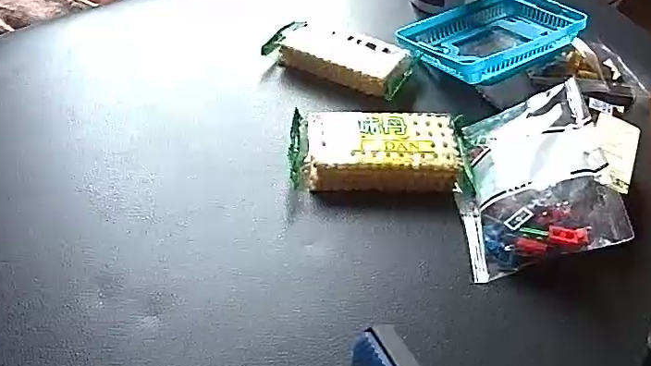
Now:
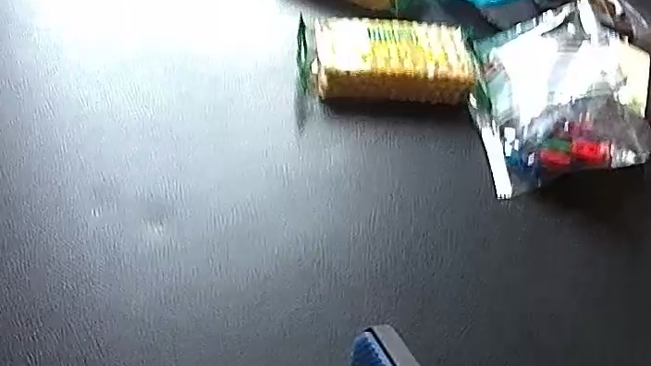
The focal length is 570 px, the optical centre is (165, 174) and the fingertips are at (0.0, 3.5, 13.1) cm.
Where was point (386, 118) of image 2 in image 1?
[372, 208]
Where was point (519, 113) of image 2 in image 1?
[501, 199]
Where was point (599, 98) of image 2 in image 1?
[580, 180]
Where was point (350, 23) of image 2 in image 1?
[341, 115]
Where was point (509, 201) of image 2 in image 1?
[486, 285]
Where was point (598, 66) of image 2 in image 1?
[581, 148]
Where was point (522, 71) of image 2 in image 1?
[507, 157]
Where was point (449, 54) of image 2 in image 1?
[436, 143]
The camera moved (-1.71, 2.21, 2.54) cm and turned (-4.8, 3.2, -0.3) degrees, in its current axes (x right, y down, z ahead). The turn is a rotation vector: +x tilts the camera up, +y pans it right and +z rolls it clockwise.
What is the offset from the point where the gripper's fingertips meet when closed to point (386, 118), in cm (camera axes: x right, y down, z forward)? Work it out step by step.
Same point in image 1: (372, 208)
Lens distortion: small
Corrected for the turn = (372, 208) rotated by (4.8, -3.2, 0.3) degrees = (336, 161)
Disparity in x = 336 - 386 = -50 px
Pixels from centre = 336 - 165 = 171 px
Depth = (focal length * move right - pixels from centre * move ahead) / disparity = (570 * (-1.71) - 171 * 2.54) / (-50) = (-974.7 - 434.34) / (-50) = -1409.04 / (-50) = 28.2 cm
Right of the camera ≈ 11.6 cm
Down from the camera ≈ -3.0 cm
From the fingertips = (right, down, depth) - fingertips = (11.6, -3.0, 28.2) - (0.0, 3.5, 13.1) = (11.6, -6.5, 15.1) cm
Would the fingertips close on that exact spot? no
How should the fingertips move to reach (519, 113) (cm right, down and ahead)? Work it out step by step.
Same point in image 1: (501, 199)
Lens distortion: too large to triangulate
Depth by eye ≈ 24.7 cm
Right of the camera ≈ 17.9 cm
Down from the camera ≈ -3.1 cm
From the fingertips = (right, down, depth) - fingertips = (17.9, -3.1, 24.7) - (0.0, 3.5, 13.1) = (17.9, -6.6, 11.6) cm
Would the fingertips close on that exact spot? no
